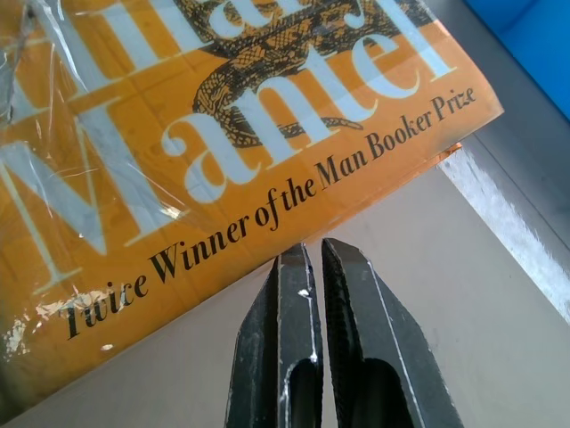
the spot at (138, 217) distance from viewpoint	0.09 m.
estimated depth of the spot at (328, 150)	0.10 m.
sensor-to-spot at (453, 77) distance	0.11 m.
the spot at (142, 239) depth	0.09 m.
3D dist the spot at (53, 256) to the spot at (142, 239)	0.02 m.
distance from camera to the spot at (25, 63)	0.10 m.
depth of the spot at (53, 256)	0.09 m.
